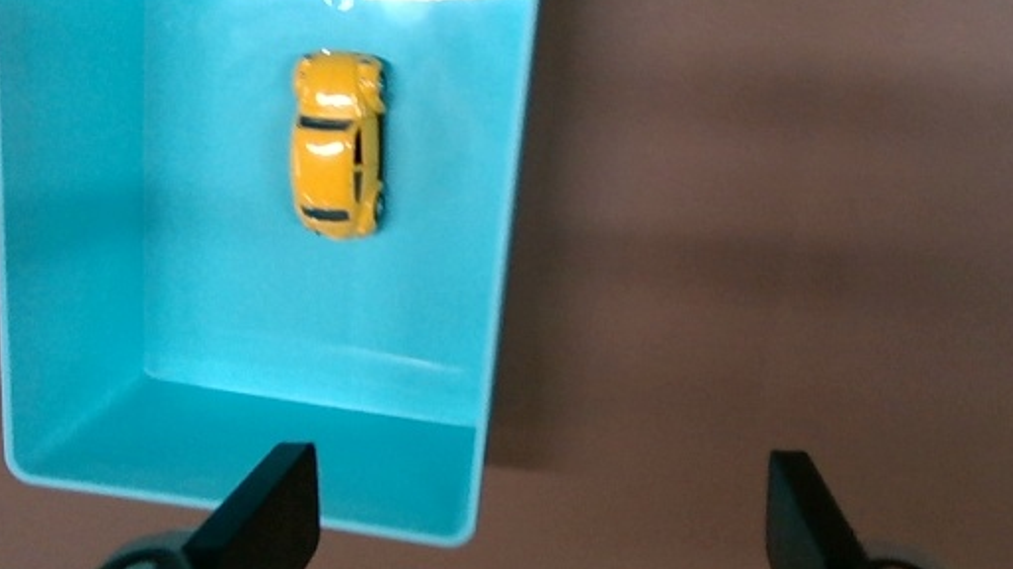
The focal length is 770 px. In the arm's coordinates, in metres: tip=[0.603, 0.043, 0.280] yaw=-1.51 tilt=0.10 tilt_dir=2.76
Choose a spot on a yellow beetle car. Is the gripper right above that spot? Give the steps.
Yellow beetle car: at (338, 166)
Going straight down, the gripper lands at: (595, 223)
Offset right in the picture ≈ -0.137 m
Offset up in the picture ≈ 0.040 m
Picture right, in the arm's axes = (cos(yaw), sin(yaw)) = (cos(-1.51), sin(-1.51)) = (0.061, -0.998)
Picture up, in the arm's axes = (-sin(yaw), cos(yaw)) = (0.998, 0.061)
Move = offset right * picture right + offset up * picture up = -0.137 * (0.061, -0.998) + 0.040 * (0.998, 0.061) = (0.032, 0.139) m
New position = tip + move = (0.603, 0.043) + (0.032, 0.139) = (0.635, 0.182) m
Distance to move = sqrt(0.032^2 + 0.139^2) = 0.143 m
Lined up (within 0.02 m)? 0.143 >= 0.02, so no
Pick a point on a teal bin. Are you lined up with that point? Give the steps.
Teal bin: at (184, 332)
Going straight down, the gripper lands at: (595, 223)
Offset right in the picture ≈ -0.257 m
Offset up in the picture ≈ -0.065 m
Picture right, in the arm's axes = (cos(yaw), sin(yaw)) = (cos(-1.51), sin(-1.51)) = (0.061, -0.998)
Picture up, in the arm's axes = (-sin(yaw), cos(yaw)) = (0.998, 0.061)
Move = offset right * picture right + offset up * picture up = -0.257 * (0.061, -0.998) + (-0.065) * (0.998, 0.061) = (-0.081, 0.253) m
New position = tip + move = (0.603, 0.043) + (-0.081, 0.253) = (0.522, 0.296) m
Distance to move = sqrt((-0.081)^2 + 0.253^2) = 0.266 m
Lined up (within 0.02 m)? 0.266 >= 0.02, so no
